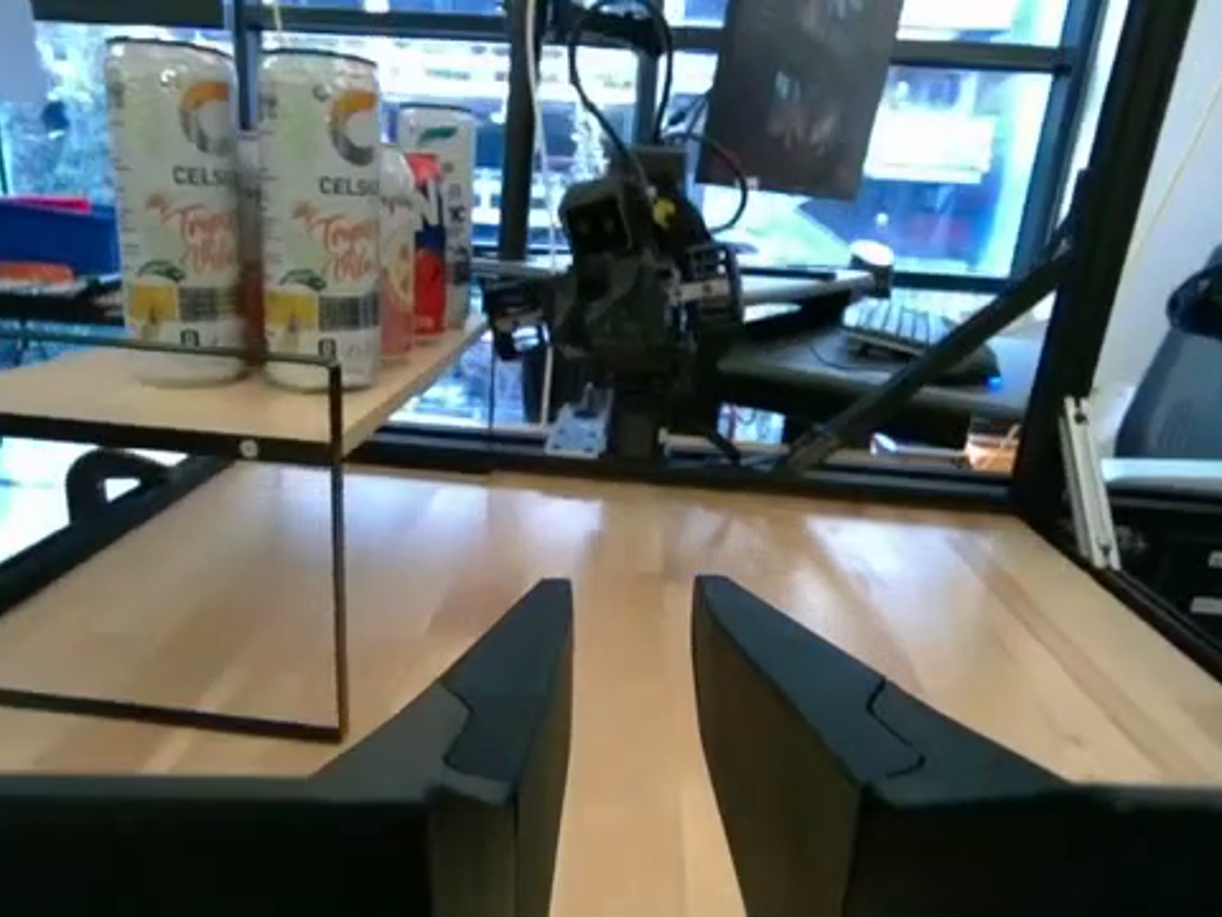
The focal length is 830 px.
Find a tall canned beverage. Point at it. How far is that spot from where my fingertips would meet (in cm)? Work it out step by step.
Where the fingertips would meet: at (626, 611), depth ≈ 11.0 cm
Tall canned beverage: at (319, 87), depth ≈ 36.0 cm
Ahead = object depth − fingertip depth = 36.0 − 11.0 = 25.0 cm
Right of the fingertips ≈ -11.1 cm
Down from the fingertips ≈ -18.6 cm
Distance = √(ahead² + right² + down²) = √(25.0² + (-11.1)² + (-18.6)²) = 33.1 cm
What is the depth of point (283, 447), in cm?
33.5
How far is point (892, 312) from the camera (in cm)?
126.2
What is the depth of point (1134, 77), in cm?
62.0
